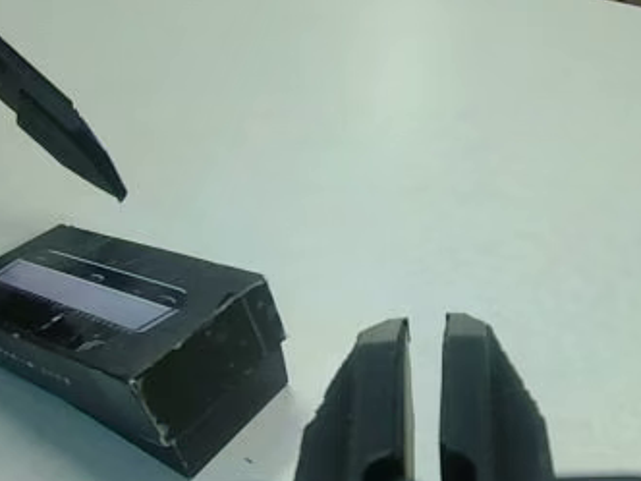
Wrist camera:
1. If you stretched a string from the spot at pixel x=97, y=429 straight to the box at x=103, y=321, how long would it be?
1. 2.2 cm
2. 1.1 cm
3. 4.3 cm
3
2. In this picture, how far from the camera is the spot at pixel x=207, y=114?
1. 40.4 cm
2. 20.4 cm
1
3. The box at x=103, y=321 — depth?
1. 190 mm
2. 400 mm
1
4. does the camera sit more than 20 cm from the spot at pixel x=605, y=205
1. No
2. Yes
2
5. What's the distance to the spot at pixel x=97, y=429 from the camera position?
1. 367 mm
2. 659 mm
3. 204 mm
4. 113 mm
3
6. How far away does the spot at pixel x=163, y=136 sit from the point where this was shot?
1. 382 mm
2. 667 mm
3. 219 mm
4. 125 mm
1
